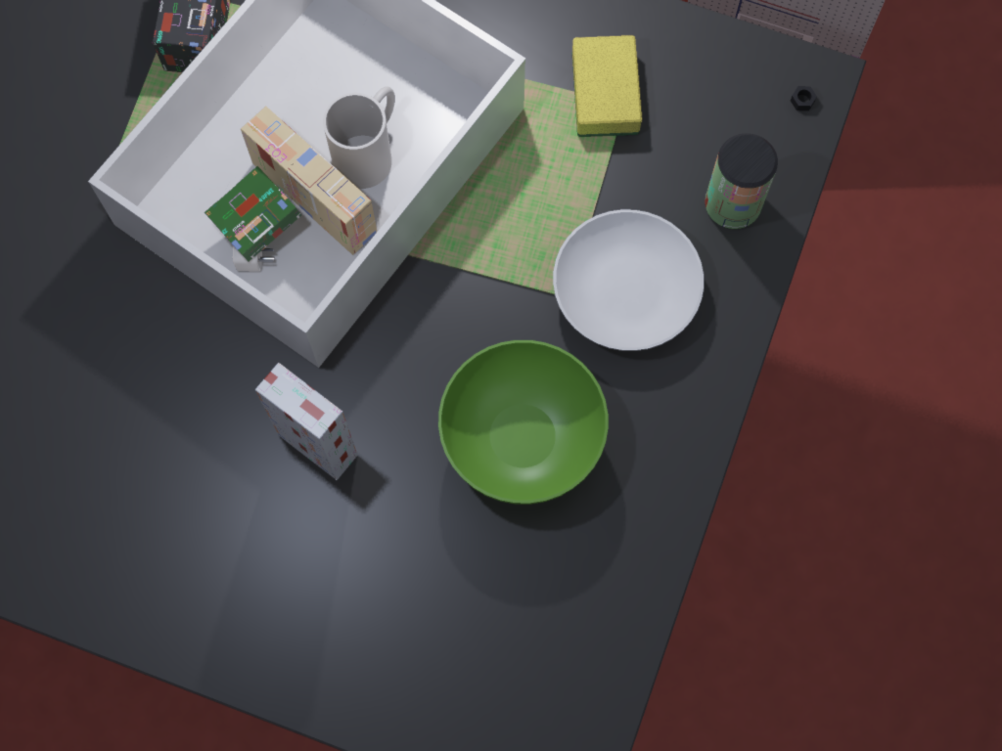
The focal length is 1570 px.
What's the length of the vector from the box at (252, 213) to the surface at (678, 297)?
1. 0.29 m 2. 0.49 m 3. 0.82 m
2.
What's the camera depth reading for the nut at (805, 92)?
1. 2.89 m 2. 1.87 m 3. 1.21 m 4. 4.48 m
2.
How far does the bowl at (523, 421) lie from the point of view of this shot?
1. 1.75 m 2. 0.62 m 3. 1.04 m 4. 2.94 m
1.
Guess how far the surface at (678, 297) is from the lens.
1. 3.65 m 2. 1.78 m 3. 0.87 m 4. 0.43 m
2.
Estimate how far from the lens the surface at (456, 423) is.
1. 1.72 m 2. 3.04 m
1.
